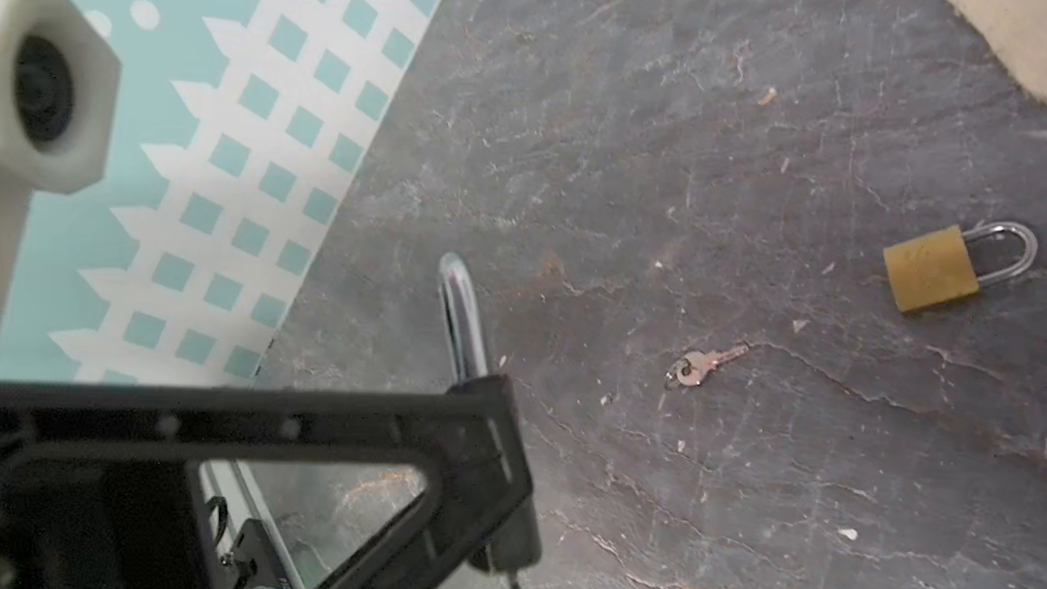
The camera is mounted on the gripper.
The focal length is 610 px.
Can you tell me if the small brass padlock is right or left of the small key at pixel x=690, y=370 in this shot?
Right
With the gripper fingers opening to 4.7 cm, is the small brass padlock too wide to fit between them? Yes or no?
No
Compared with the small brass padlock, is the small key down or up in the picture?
Down
